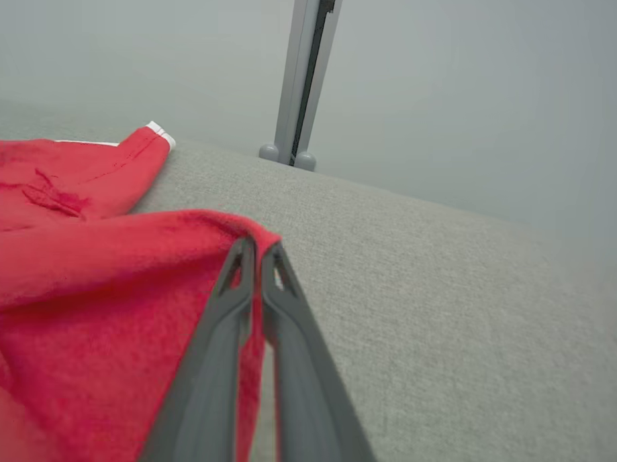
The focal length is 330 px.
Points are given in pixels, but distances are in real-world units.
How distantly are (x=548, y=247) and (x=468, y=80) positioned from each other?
1.003ft

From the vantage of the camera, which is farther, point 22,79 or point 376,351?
point 22,79

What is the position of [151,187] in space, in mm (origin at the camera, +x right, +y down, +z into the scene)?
(-124, -35, 242)

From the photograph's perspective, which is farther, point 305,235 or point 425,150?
point 425,150

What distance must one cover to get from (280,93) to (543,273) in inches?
17.84

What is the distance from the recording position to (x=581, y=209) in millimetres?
581

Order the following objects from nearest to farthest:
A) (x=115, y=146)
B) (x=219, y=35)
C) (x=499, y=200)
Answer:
(x=115, y=146) → (x=219, y=35) → (x=499, y=200)

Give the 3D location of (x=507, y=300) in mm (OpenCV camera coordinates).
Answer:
(130, 46, 235)

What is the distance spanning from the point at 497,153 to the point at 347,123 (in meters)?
0.239

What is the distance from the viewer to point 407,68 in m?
0.510

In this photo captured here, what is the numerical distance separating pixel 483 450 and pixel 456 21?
1.671 ft

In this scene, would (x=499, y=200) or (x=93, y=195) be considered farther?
(x=499, y=200)

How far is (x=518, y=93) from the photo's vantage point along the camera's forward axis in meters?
0.505

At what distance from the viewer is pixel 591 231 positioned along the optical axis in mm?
598

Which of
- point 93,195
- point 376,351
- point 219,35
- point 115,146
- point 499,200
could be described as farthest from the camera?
point 499,200

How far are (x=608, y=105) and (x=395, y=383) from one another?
55.1 centimetres

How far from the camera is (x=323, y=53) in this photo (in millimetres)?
517

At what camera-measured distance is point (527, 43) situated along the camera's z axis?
46.7 cm

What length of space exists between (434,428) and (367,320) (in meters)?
0.059

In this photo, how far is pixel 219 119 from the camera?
0.600 meters

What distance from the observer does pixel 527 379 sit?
188 millimetres

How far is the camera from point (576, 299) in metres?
0.256

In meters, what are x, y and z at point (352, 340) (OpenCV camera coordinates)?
(0.023, 0.058, 0.179)
